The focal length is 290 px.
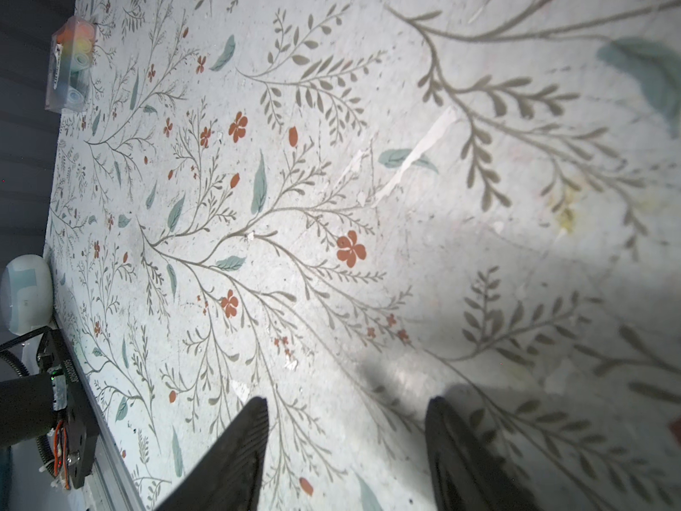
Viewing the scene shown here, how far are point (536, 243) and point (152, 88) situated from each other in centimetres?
29.6

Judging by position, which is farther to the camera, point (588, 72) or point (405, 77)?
point (405, 77)

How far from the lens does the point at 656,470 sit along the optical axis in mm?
65

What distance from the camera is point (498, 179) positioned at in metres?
0.086

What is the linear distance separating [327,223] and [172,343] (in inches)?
6.16

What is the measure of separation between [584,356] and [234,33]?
0.722ft

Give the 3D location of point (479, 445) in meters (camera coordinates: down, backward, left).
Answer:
(0.044, -0.070, -0.034)

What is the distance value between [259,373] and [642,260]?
0.152 m

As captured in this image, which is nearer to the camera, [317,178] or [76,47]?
[317,178]

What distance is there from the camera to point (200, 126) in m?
0.192

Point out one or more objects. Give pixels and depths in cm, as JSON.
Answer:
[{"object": "floral mat", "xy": [353, 177], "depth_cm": 11.8}]

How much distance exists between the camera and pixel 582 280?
0.073 m

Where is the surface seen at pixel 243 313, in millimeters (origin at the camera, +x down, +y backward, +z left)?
(29, -159, 53)

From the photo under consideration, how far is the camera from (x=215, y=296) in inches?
6.92

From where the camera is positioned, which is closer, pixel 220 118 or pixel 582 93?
pixel 582 93

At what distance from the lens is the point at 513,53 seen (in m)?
0.084

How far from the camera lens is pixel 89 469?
30.1 centimetres

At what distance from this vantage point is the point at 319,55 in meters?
0.130
